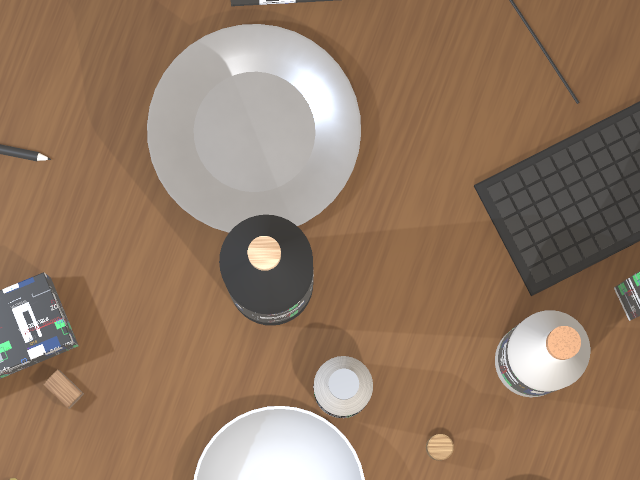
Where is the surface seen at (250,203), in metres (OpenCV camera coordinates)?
(-0.072, -0.038, 2.267)

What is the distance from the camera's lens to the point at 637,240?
7.410 ft

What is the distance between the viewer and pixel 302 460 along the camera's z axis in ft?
7.354

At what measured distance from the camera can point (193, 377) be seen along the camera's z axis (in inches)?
88.80

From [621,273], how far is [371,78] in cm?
33.2

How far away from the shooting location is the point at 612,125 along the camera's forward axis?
2268 millimetres

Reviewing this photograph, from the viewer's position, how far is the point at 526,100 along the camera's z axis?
7.507ft

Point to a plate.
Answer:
(253,127)

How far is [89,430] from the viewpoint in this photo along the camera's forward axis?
2.249 metres

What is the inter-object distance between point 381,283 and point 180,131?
263 mm

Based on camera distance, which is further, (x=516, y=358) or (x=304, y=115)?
(x=304, y=115)

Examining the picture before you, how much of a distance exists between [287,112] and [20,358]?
0.379 meters

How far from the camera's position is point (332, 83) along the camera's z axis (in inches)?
89.53

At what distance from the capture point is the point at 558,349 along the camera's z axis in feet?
6.424

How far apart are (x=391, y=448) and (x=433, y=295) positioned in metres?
0.165

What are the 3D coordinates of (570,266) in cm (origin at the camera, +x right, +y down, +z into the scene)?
(26.0, 2.7, 225.5)

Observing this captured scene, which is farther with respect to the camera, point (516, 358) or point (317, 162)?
point (317, 162)
